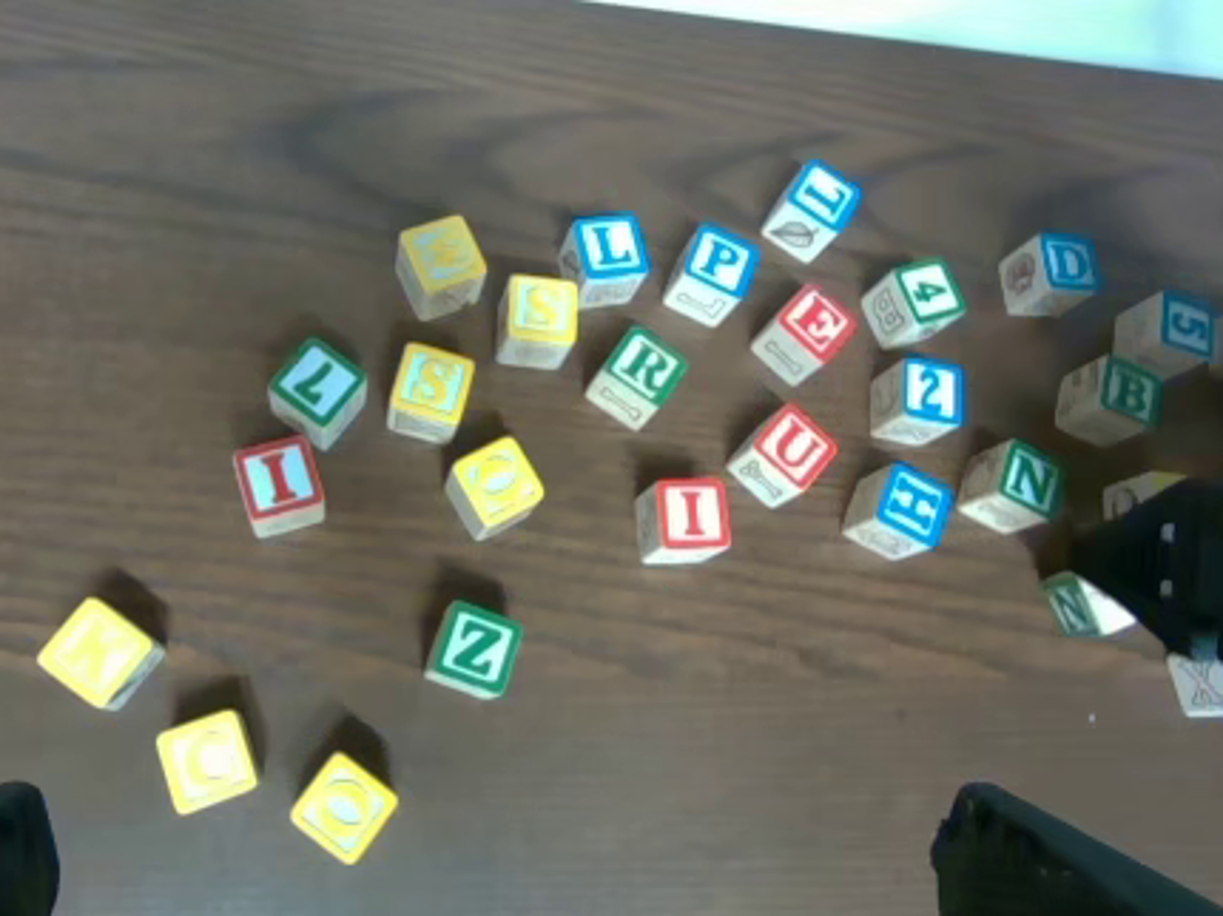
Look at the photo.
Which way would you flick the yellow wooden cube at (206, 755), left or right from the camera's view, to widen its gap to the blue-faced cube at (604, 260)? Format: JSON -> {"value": "left"}
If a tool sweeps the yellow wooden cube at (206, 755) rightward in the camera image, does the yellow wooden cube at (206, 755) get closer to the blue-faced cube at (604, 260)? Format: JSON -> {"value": "yes"}
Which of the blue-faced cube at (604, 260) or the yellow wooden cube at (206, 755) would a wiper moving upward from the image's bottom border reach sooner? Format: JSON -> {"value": "the yellow wooden cube"}
